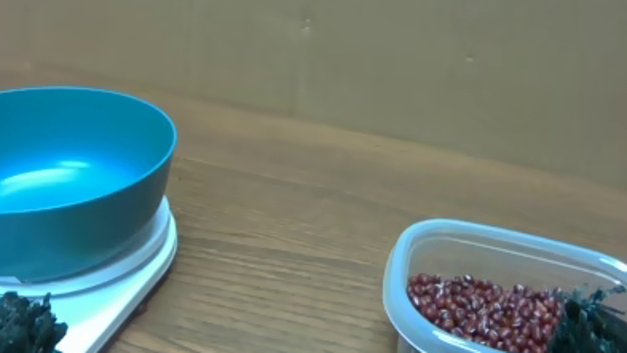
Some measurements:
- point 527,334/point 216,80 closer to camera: point 527,334
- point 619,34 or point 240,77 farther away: point 240,77
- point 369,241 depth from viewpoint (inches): 17.3
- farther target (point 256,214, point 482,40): point 482,40
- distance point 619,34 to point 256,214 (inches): 16.2
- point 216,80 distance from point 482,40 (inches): 12.9
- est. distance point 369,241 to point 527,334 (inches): 6.4
